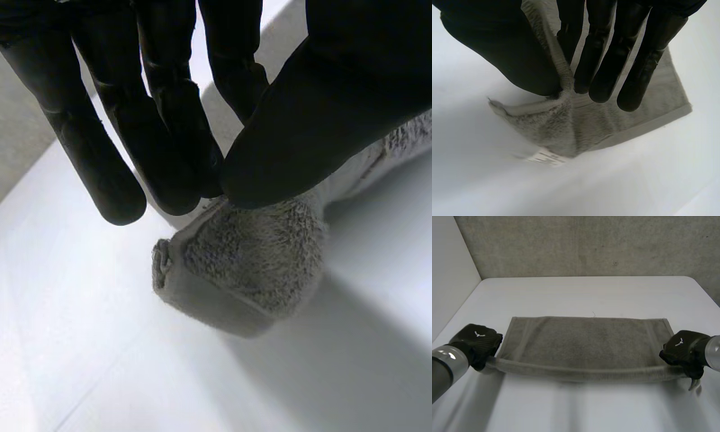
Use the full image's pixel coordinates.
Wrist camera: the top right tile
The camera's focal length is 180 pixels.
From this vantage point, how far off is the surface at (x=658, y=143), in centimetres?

About 44.3 cm.

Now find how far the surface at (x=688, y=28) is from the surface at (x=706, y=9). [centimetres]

About 12.9 cm.

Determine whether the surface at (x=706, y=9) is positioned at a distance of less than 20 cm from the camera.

No.

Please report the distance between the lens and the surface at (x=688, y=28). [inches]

About 21.9 in.

